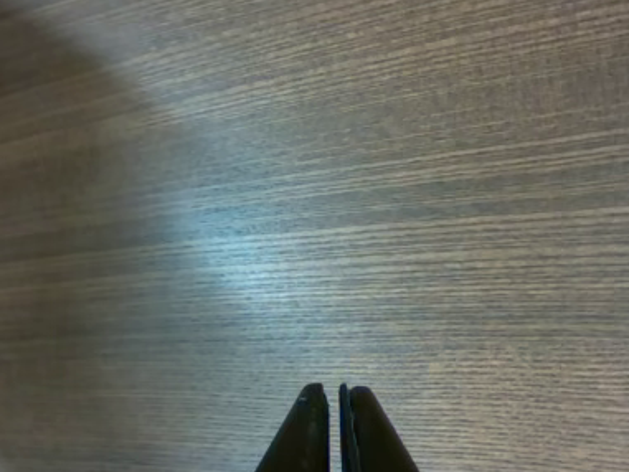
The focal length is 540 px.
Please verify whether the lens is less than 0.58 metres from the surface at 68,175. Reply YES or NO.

YES

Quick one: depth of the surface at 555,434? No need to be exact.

I'd estimate 18 centimetres.

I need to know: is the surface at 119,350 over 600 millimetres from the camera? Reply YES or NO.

NO

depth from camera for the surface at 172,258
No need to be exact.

Close to 25 centimetres.

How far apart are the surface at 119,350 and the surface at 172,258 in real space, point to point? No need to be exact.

Roughly 5 centimetres.

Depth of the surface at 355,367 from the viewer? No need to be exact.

21 centimetres from the camera.

